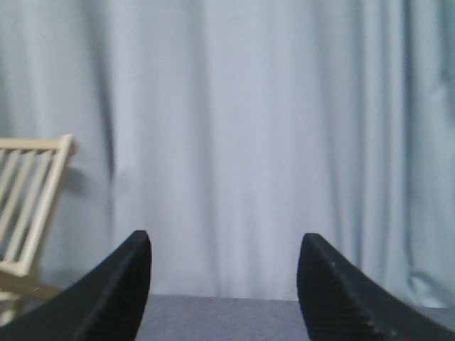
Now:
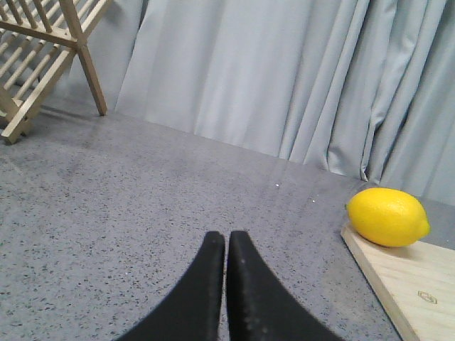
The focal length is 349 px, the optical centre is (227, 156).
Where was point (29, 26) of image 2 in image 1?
out of view
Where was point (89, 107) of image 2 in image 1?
hidden
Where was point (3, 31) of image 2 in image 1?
out of view
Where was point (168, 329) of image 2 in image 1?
on the gripper
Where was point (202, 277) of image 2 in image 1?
on the gripper
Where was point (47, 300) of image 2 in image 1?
out of view
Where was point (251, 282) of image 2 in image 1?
on the gripper
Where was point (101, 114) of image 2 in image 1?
hidden
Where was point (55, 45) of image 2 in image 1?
out of view
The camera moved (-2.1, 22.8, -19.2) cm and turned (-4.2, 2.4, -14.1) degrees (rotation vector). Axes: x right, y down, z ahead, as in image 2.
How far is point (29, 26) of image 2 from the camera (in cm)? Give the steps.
Same point in image 1: out of view, so can't triangulate
Depth ≈ 52.2 cm
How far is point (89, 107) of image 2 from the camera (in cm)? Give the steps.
Same point in image 1: hidden, so can't triangulate
Depth ≈ 75.7 cm
